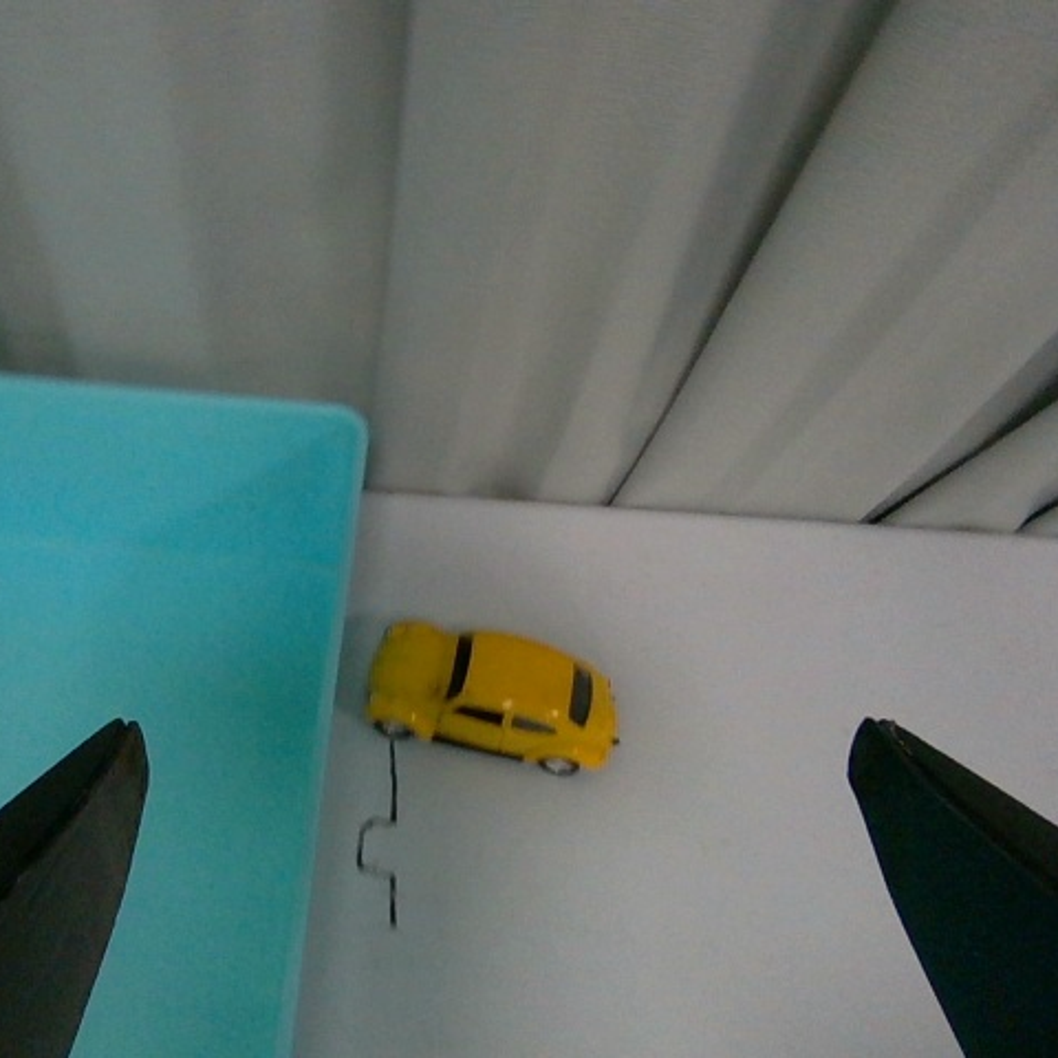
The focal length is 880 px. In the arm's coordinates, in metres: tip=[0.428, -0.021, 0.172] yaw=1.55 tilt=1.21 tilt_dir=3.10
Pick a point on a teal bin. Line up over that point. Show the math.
Teal bin: at (331, 463)
Where the gripper would land: below the image
Gap right in the image ≈ -0.029 m
Gap up in the image ≈ 0.200 m
Image right, in the arm's axes = (cos(yaw), sin(yaw)) = (cos(1.55), sin(1.55)) = (0.021, 1.000)
Image up, in the arm's axes = (-sin(yaw), cos(yaw)) = (-1.000, 0.021)
Move = gap right * image right + gap up * image up = -0.029 * (0.021, 1.000) + 0.200 * (-1.000, 0.021) = (-0.201, -0.025) m
Goal = tip + move = (0.428, -0.021) + (-0.201, -0.025) = (0.227, -0.046) m
Distance to move = sqrt((-0.201)^2 + (-0.025)^2) = 0.203 m
Already lined up (within 0.02 m)? 0.203 >= 0.02, so no
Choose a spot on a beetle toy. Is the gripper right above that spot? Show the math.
Beetle toy: at (494, 697)
Where the gripper would land: below the image
Gap right in the image ≈ 0.039 m
Gap up in the image ≈ 0.123 m
Image right, in the arm's axes = (cos(yaw), sin(yaw)) = (cos(1.55), sin(1.55)) = (0.021, 1.000)
Image up, in the arm's axes = (-sin(yaw), cos(yaw)) = (-1.000, 0.021)
Move = gap right * image right + gap up * image up = 0.039 * (0.021, 1.000) + 0.123 * (-1.000, 0.021) = (-0.122, 0.042) m
Goal = tip + move = (0.428, -0.021) + (-0.122, 0.042) = (0.306, 0.021) m
Distance to move = sqrt((-0.122)^2 + 0.042^2) = 0.129 m
Lined up (within 0.02 m)? 0.129 >= 0.02, so no
